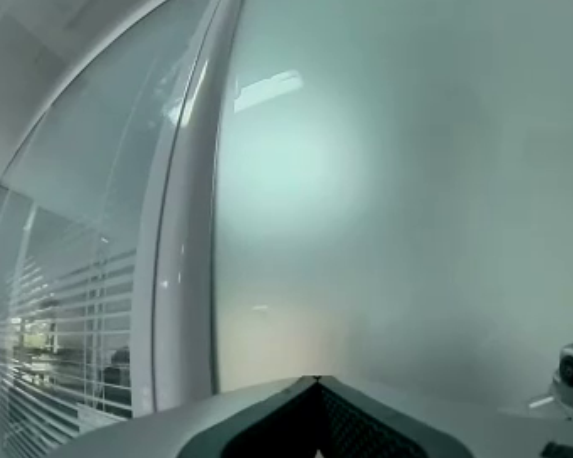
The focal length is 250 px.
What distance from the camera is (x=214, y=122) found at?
332 millimetres

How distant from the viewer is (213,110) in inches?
13.35

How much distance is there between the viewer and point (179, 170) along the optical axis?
10.92 inches

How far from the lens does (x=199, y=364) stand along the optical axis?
0.674 ft
